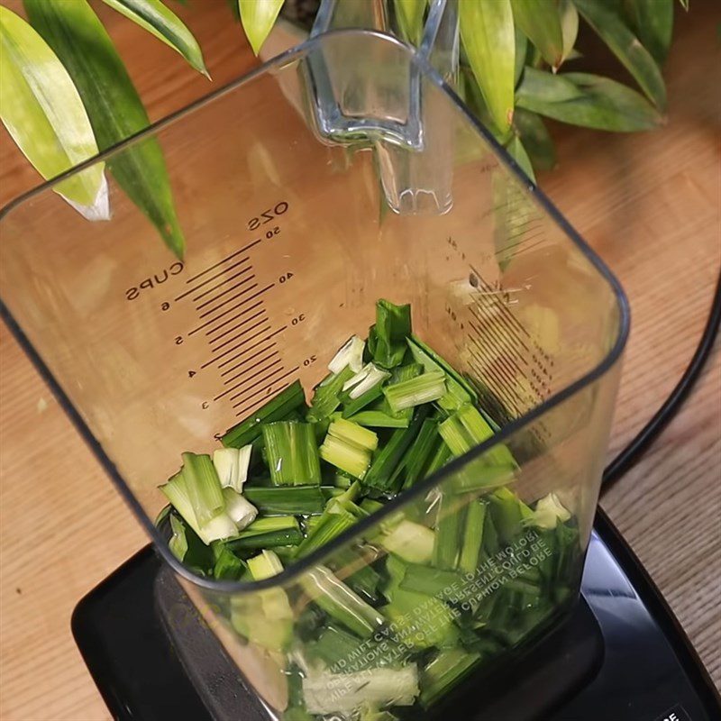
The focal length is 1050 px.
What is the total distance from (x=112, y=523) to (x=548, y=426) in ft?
1.12

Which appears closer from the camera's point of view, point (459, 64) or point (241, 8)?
point (241, 8)

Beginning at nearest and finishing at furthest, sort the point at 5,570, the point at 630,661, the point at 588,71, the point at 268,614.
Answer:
the point at 268,614 < the point at 630,661 < the point at 5,570 < the point at 588,71

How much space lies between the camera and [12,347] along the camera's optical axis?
0.68 m

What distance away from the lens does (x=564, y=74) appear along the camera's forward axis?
691mm

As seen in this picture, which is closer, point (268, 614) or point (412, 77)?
point (268, 614)

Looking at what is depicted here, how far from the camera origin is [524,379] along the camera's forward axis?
48 centimetres

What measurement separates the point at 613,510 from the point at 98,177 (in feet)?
1.14

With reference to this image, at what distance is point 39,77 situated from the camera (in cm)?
46

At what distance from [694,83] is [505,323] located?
338 mm

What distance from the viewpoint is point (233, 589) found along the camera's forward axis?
333 millimetres

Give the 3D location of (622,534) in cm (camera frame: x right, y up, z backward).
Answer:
(15, -10, -60)

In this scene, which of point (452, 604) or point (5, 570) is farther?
point (5, 570)

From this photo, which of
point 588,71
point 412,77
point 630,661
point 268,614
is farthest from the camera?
point 588,71

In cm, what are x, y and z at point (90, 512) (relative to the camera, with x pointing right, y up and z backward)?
(-16, -9, -63)

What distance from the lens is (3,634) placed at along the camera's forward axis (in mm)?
604

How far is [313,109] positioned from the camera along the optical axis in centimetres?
47

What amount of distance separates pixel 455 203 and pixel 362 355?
0.32 ft

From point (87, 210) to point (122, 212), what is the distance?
27mm

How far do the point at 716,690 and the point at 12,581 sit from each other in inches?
15.4

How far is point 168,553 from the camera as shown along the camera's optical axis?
0.35m

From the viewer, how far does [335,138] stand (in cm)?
48

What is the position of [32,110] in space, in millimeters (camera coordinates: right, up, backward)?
(-145, 111, -465)
